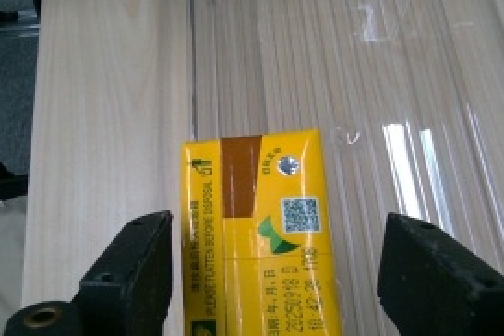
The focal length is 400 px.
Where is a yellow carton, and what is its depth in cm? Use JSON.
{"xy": [261, 298], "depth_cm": 9.8}
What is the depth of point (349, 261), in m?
0.213
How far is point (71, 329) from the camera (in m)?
0.064
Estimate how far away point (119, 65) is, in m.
0.267
